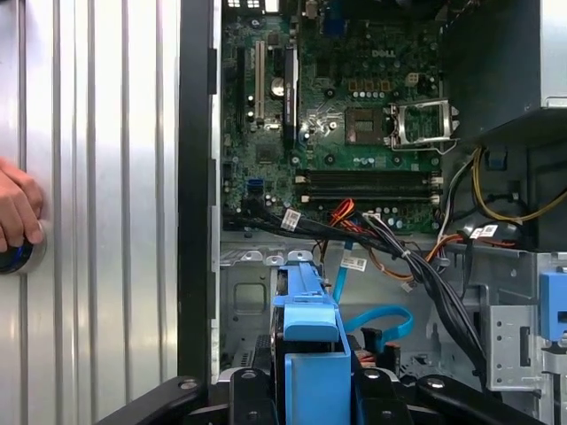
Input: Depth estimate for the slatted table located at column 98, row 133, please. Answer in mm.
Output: 404 mm.
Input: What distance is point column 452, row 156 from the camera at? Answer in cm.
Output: 40.4 cm.
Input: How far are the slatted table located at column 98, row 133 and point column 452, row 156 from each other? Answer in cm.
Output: 41.0 cm.
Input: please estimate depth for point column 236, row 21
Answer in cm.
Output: 39.3 cm.
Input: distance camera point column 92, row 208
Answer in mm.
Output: 403 mm.
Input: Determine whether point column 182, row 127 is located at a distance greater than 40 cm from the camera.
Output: No.
